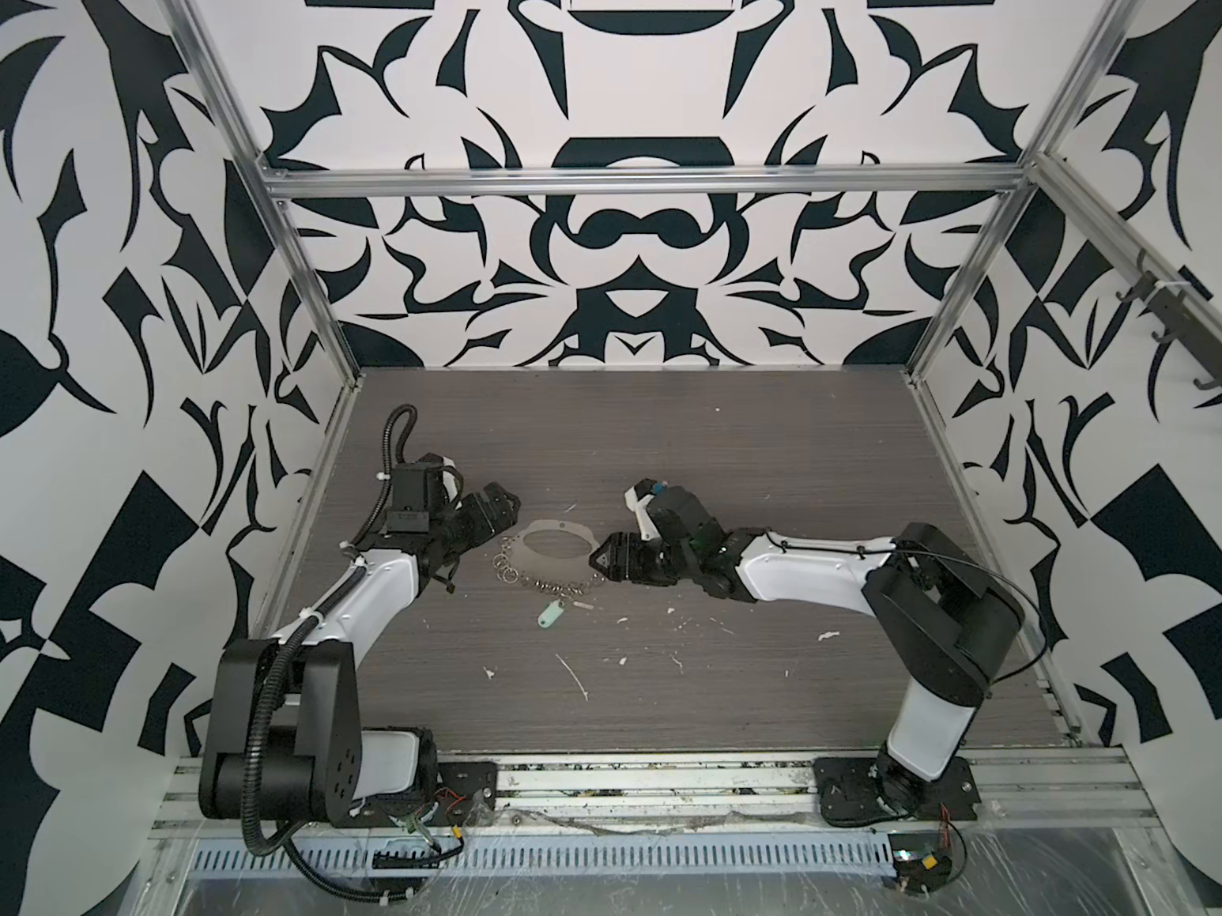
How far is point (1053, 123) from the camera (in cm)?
87.3
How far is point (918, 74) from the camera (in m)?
0.847
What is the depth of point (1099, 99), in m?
0.827
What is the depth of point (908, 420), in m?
1.198
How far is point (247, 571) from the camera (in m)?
0.933
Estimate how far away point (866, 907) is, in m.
0.686
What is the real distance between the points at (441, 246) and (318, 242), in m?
0.214
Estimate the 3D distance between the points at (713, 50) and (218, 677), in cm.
90.4
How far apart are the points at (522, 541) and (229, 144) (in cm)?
73.7
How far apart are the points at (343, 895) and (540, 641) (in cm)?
36.0
